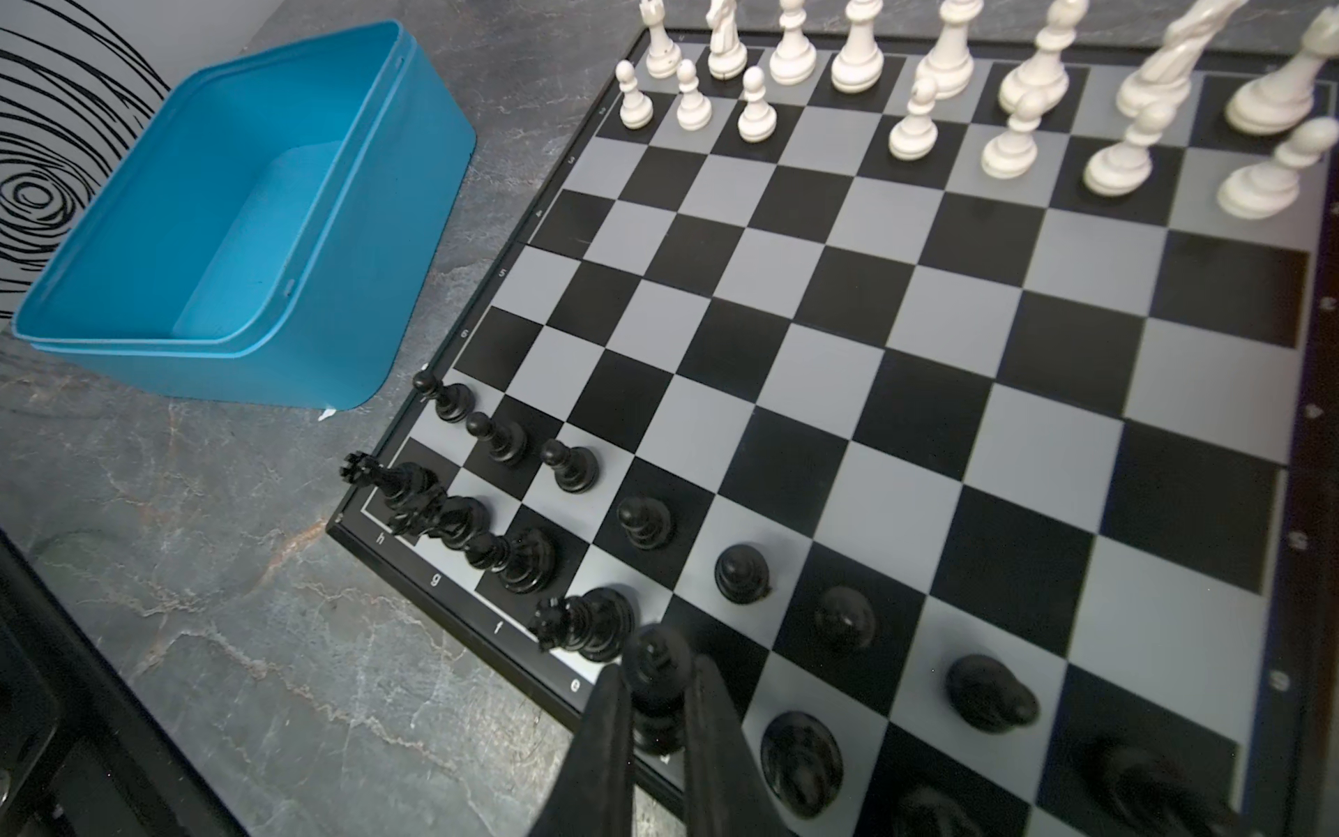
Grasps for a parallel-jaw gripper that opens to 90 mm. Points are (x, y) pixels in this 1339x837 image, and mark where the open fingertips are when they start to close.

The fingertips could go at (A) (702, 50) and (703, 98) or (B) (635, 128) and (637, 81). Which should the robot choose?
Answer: B

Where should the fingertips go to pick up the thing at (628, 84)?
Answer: [[619, 139], [652, 72]]

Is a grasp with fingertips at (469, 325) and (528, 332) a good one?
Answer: No

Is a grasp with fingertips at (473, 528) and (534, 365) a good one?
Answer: No

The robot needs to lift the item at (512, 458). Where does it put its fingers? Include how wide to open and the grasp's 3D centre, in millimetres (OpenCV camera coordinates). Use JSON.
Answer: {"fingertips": [[461, 432], [555, 434]], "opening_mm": 40, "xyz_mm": [-55, 6, 174]}

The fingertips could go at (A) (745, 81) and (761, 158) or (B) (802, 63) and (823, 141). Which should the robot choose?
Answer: A

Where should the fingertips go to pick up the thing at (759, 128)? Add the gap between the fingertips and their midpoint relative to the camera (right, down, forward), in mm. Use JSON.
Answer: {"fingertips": [[740, 157], [772, 78]], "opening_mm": 43, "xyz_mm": [43, -119, 199]}

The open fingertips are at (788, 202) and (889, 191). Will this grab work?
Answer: No

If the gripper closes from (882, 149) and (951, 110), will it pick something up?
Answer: Yes

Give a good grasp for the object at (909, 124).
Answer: [[869, 132], [964, 135]]

